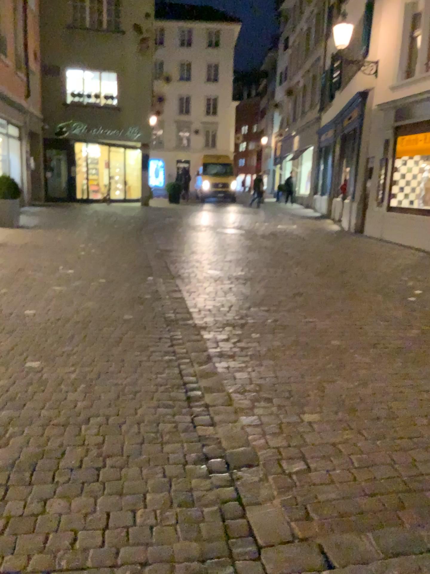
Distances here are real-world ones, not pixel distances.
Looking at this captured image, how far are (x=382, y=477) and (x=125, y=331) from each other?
2.34m

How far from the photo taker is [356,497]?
80.2 inches

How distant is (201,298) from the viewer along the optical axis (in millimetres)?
4984

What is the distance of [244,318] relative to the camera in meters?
4.44

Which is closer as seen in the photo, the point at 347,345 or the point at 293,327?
the point at 347,345

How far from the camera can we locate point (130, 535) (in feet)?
5.78

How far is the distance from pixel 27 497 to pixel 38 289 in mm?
3217

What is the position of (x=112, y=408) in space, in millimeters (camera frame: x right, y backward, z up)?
(-571, -2676, -711)

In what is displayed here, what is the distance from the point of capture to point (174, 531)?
5.91ft

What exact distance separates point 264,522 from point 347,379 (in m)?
1.56

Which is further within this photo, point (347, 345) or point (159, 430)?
point (347, 345)

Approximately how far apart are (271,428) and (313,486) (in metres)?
0.51

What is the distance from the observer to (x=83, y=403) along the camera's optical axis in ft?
8.83

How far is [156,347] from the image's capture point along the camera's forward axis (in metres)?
3.65

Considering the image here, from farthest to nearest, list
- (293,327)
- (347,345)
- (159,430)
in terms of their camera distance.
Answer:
(293,327), (347,345), (159,430)

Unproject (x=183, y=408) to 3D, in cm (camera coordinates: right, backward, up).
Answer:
(-18, -276, -73)

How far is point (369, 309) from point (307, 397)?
2228 mm

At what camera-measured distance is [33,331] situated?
147 inches

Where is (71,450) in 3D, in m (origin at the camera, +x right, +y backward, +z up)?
(-0.67, -2.24, -0.79)

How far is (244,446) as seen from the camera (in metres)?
2.40

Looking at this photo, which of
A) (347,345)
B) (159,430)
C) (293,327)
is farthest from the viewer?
(293,327)

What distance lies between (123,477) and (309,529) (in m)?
0.80
